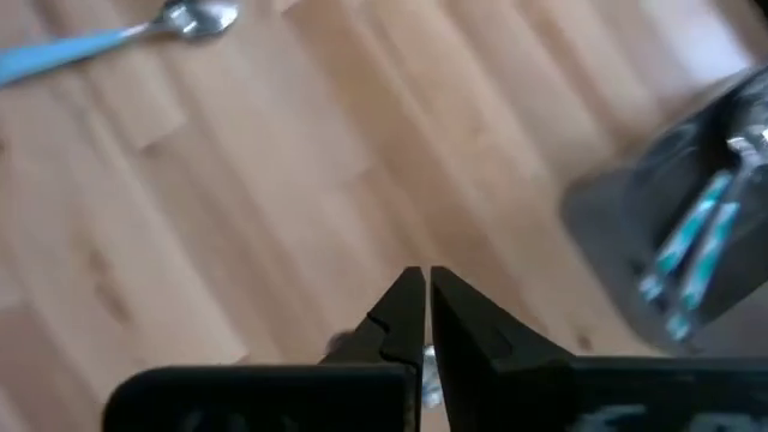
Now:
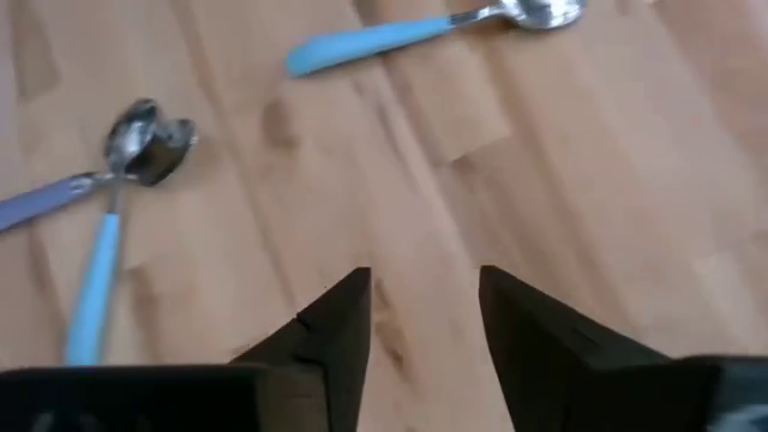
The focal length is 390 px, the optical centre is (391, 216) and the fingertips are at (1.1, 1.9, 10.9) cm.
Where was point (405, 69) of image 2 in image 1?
[95, 75]
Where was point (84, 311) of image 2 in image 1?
out of view
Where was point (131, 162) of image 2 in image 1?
out of view
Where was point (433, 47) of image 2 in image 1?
[118, 55]
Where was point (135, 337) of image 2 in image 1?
out of view
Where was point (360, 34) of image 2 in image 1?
[46, 48]
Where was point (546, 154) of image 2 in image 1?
[215, 135]
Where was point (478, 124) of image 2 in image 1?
[159, 116]
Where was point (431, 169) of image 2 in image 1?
[126, 157]
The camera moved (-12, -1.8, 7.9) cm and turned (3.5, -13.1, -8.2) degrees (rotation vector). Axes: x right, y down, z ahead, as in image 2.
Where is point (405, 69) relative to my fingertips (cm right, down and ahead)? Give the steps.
Same point in image 1: (95, 75)
Lens distortion: small
With the camera's turn undone = (95, 75) rotated by (-3.5, 13.1, 8.2) degrees = (238, 88)
Disparity in x = 238 - 405 = -167 px
Pixels from centre = 238 - 391 = -153 px
Depth = (focal length × move right - pixels from centre × move ahead) / disparity = (390 × (-12) - (-153) × 7.9) / (-167) = (-4680 - (-1208.7)) / (-167) = -3471.3 / (-167) = 20.8 cm
Right of the camera = (x - centre x) × depth / focal length = (405 - 391) × 20.8 / 390 = 0.7 cm
Down from the camera = (y - centre y) × depth / focal length = (69 - 216) × 20.8 / 390 = -7.8 cm
From the fingertips = (right, down, depth) - fingertips = (0.7, -7.8, 20.8) - (1.1, 1.9, 10.9) = (-0.4, -9.7, 9.9) cm
Is that point where the fingertips would close? no
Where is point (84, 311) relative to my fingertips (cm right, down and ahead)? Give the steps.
Same point in image 1: out of view, so can't triangulate
Depth by eye ≈ 20.7 cm
Right of the camera ≈ -16.5 cm
Down from the camera ≈ 5.1 cm
From the fingertips = (right, down, depth) - fingertips = (-16.5, 5.1, 20.7) - (1.1, 1.9, 10.9) = (-17.6, 3.2, 9.8) cm
Is that point where the fingertips would close? no
